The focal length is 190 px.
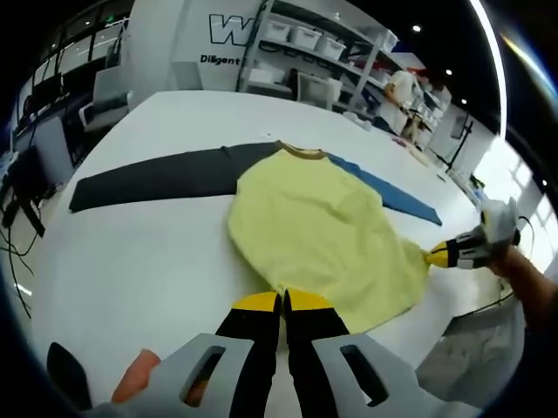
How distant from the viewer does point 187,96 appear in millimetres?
623

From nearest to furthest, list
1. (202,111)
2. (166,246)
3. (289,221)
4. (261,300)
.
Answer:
1. (261,300)
2. (166,246)
3. (289,221)
4. (202,111)

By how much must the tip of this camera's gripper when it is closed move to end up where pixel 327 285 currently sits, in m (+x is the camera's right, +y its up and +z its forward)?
(0.052, -0.035, 0.067)

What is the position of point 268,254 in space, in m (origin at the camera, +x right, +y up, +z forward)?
(-0.016, -0.050, 0.200)

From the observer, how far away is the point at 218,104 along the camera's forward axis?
1.905 ft

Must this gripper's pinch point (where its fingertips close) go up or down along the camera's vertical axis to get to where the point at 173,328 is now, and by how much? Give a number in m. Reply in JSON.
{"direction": "down", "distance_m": 0.061}

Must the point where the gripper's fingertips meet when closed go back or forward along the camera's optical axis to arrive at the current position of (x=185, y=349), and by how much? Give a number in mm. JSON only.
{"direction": "back", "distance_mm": 78}

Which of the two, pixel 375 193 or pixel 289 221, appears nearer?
pixel 289 221

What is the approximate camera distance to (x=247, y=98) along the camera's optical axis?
0.740 meters

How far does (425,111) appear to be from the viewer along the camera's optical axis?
2606mm

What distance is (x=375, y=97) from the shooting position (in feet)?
8.321

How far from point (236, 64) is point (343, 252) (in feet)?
8.415

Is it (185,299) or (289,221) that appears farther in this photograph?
(289,221)

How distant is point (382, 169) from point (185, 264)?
0.607m

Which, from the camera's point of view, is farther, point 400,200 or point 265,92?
point 265,92

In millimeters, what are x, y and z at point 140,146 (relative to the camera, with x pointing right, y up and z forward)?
(-306, 134, 293)

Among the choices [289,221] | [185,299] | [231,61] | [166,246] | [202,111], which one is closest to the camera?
[185,299]

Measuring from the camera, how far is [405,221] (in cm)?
36.1

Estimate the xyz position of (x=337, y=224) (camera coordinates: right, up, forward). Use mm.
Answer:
(84, -23, 278)

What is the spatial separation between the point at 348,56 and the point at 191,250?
3.254 metres

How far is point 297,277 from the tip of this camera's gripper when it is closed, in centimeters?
6.6

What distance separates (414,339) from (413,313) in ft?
0.143

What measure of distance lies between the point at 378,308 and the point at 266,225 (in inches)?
7.21

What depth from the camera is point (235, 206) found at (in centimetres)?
23.6

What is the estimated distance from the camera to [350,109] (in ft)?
7.038

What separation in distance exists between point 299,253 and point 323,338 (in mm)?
155

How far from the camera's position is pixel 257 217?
0.236 m
